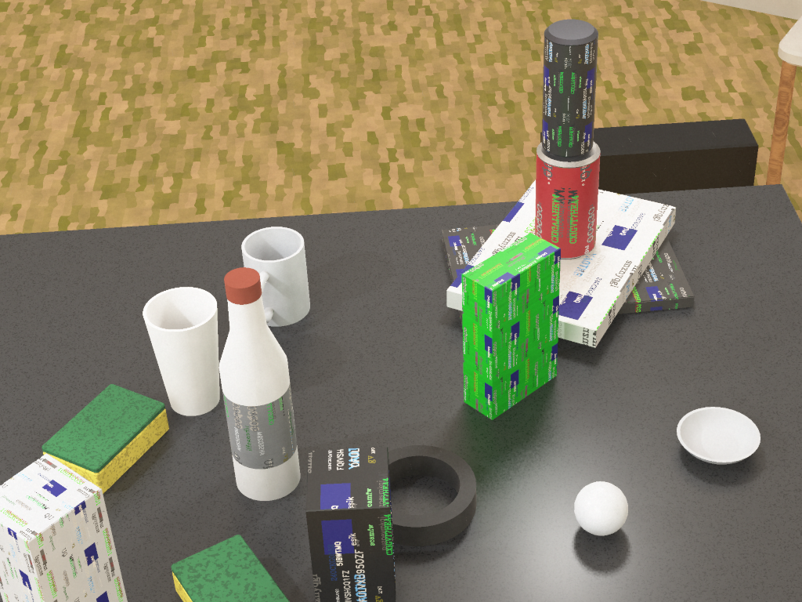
1. what depth is the can near (568, 88) at
1.41 meters
2. Would you say the ball near (601, 508) sits under 2 meters away from the camera? Yes or no?
Yes
3. Estimate, in the real 3D scene, the distance from the sponge near (109, 435) to the cup near (186, 347).
0.11 meters
4. Estimate depth: the cup near (186, 347).
1.34 meters
5. Find the real distance, not the image one, between the ball near (601, 508) and pixel (568, 323).
0.27 meters
6. Is pixel (300, 278) nearer the camera than pixel (331, 599), or is it the reverse?
Pixel (331, 599)
